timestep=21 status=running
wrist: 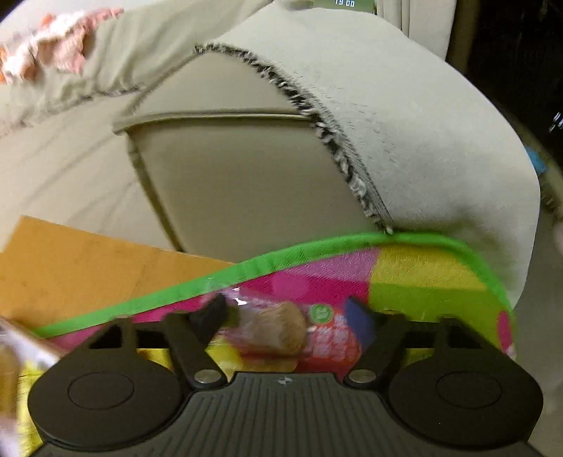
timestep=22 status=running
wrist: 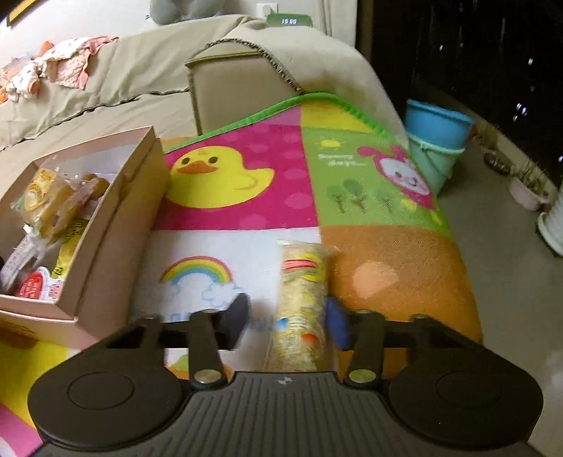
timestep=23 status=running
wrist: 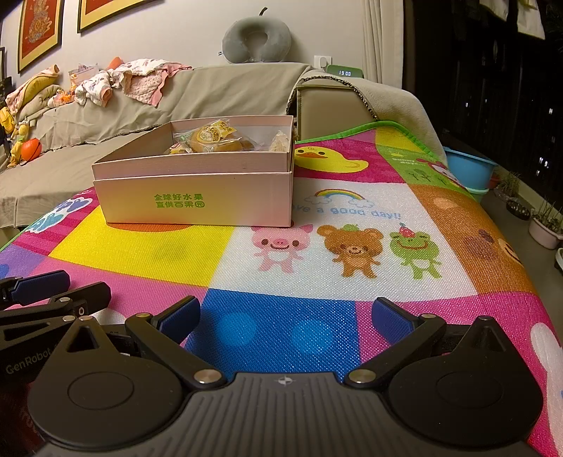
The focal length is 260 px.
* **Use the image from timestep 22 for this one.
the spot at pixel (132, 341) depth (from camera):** 7.2 centimeters
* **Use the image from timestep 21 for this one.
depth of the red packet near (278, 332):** 14.8 centimeters
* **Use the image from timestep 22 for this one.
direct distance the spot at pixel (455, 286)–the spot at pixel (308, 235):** 13.1 centimeters
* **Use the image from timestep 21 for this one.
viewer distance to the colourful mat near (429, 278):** 16.7 centimeters
